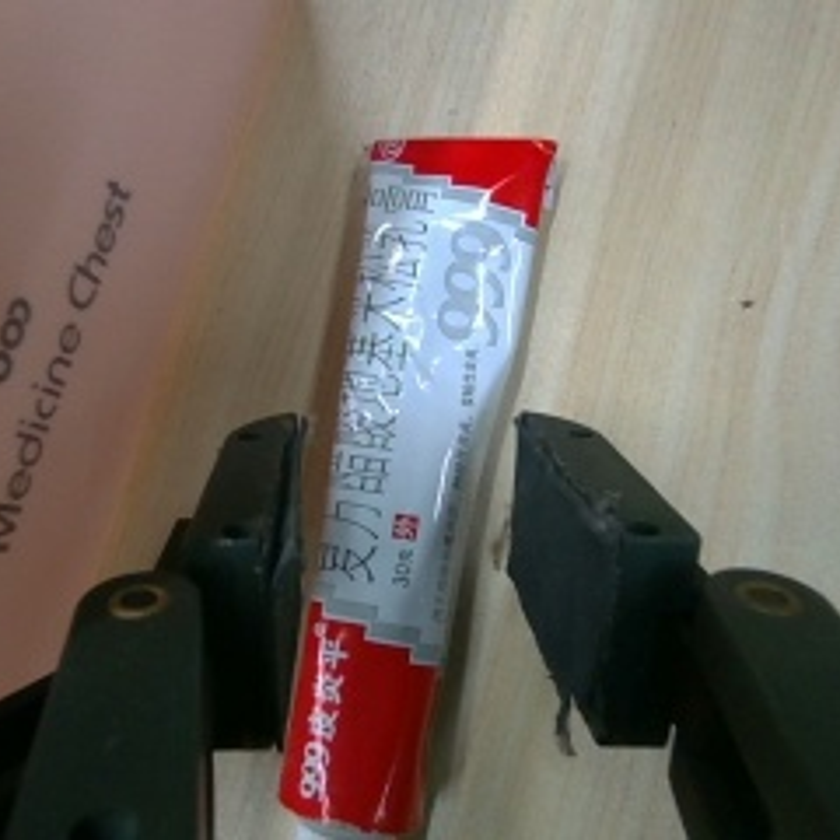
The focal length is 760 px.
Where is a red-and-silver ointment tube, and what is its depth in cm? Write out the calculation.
Position in the image: (456, 201)
Opposite edges: (329, 473), (471, 493)
Size in pixels = √((471 - 329)² + (493 - 473)²) = 143 px
Actual size ≈ 2.1 cm
Distance = focal length · actual size / size in pixels = 760 · 2.1 / 143 = 11.2 cm
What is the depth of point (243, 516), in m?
0.073
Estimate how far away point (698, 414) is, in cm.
12.1
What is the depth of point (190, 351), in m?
0.142
